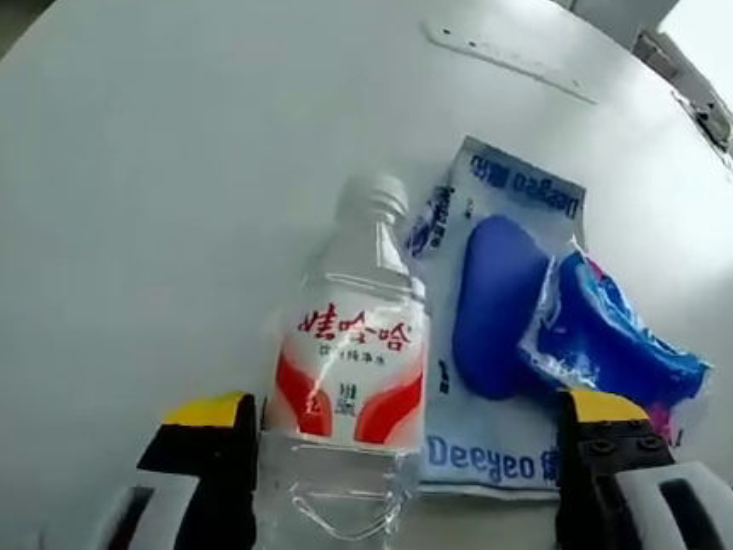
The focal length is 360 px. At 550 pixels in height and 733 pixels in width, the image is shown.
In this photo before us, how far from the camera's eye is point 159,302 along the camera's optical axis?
14.5cm

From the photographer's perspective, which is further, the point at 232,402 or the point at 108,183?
the point at 108,183

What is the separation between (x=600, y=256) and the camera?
24.9 cm

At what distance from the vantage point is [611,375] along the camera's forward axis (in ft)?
0.50

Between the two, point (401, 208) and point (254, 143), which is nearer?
point (401, 208)

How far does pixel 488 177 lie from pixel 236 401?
200 millimetres

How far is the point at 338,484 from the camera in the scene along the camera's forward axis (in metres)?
0.09

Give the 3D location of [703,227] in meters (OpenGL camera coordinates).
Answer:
(0.534, 0.059, -0.383)

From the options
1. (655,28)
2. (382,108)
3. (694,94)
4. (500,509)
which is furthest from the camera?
(655,28)

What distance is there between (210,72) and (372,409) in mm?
241

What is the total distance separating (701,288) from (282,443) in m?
0.48

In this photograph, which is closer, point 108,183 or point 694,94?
point 108,183

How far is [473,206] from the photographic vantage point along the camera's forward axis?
0.21m

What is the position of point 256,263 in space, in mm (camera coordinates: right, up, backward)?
(-53, 5, -168)

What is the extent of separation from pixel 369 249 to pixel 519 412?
11.2cm

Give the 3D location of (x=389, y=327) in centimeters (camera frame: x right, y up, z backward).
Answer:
(0.7, -1.7, -11.4)

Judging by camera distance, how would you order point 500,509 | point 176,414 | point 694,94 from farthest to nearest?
point 694,94 > point 500,509 > point 176,414

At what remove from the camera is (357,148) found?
21.7 centimetres

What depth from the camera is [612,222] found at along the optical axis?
0.909 feet

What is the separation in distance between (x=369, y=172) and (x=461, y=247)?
0.07 meters

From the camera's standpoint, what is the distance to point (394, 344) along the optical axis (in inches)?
4.39

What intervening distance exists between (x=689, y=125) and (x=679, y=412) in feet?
3.83

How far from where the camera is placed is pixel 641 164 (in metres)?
0.37
